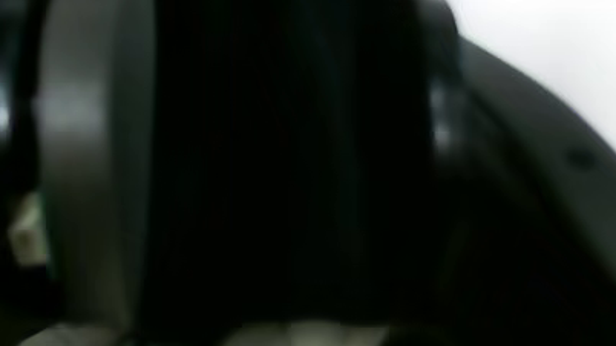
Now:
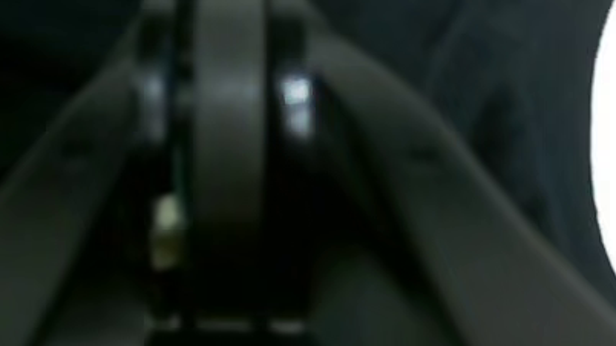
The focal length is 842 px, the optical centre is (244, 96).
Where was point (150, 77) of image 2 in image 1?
on the gripper
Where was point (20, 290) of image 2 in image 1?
on the gripper
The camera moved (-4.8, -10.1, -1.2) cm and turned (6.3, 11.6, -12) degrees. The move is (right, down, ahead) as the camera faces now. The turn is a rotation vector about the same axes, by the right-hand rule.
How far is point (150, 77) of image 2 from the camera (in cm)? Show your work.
Match in image 1: it moves with the camera, so can't triangulate
Depth ≈ 9.8 cm
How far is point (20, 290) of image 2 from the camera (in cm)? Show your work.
Match in image 1: it moves with the camera, so can't triangulate
Depth ≈ 6.8 cm
